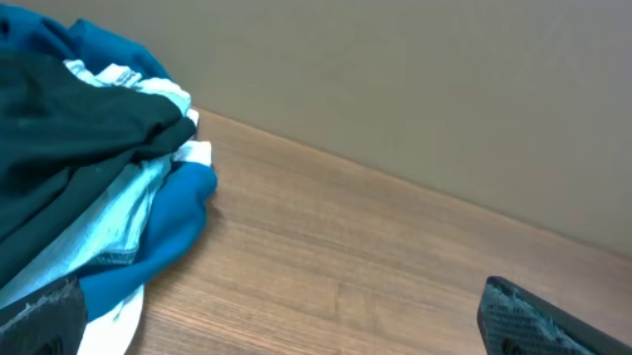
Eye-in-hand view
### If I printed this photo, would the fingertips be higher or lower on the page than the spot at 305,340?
Higher

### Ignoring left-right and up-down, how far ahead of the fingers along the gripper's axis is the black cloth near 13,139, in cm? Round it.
22 cm

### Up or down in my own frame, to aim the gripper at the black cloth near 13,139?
Down

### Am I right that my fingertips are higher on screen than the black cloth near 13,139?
No

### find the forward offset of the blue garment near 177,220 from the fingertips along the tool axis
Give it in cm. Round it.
21 cm

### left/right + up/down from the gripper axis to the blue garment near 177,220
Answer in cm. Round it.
Left: 9 cm, then down: 13 cm

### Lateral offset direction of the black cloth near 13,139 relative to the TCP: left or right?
Left

